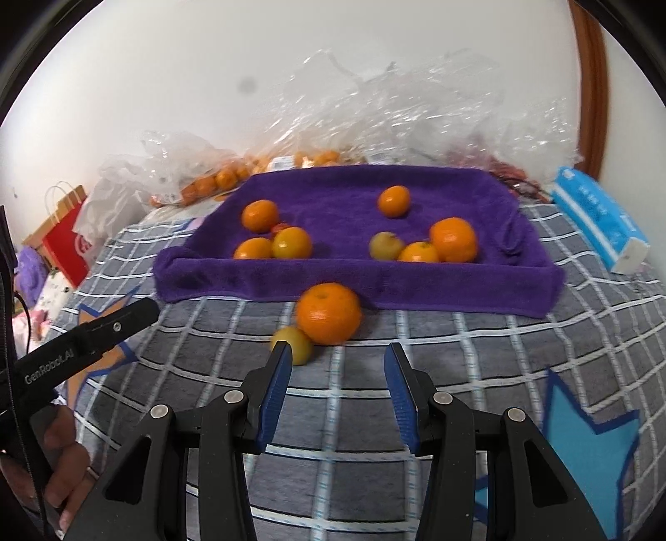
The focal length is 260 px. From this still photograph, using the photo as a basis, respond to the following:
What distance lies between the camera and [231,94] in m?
0.376

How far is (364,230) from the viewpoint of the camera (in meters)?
0.253

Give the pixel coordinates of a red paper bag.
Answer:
[62, 233]

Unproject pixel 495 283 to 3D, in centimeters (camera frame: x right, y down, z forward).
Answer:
(10.8, 0.0, 15.2)

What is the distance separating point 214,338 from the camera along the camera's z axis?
0.178 m

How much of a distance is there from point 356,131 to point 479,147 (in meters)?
0.189

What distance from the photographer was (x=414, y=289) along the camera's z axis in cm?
16.8

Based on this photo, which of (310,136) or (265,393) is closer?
(265,393)

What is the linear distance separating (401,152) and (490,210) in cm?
15.2

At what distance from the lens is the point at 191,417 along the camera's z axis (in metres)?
0.065

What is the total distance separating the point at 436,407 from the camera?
71mm

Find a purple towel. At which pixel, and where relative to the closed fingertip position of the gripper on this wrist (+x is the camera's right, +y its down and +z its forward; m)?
(353,275), offset (0.010, -0.042, 0.041)

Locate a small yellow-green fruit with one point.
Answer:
(295,345)

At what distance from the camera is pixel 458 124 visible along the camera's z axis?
0.859 feet

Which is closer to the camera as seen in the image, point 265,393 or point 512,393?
point 265,393

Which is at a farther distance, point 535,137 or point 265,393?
point 535,137

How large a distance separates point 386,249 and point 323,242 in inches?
2.79

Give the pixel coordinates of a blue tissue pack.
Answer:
[600,216]

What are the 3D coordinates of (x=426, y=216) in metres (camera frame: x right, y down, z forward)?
(0.096, -0.073, 0.259)

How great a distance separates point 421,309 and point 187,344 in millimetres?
180

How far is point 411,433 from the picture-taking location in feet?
0.220
